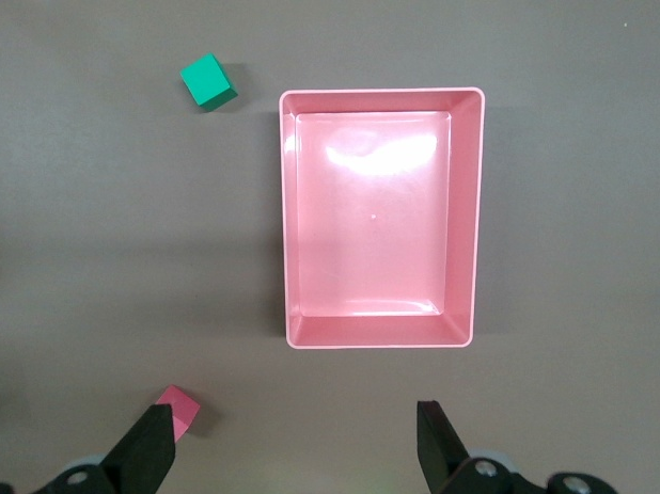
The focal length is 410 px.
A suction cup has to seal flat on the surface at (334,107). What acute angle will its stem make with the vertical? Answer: approximately 81 deg
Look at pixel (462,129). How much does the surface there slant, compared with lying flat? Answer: approximately 83 deg
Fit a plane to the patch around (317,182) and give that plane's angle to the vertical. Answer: approximately 89 deg
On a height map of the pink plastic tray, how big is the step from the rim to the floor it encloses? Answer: approximately 8.9 cm
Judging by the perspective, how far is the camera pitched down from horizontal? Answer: approximately 80 deg
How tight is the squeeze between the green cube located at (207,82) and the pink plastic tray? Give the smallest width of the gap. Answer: approximately 7.2 cm
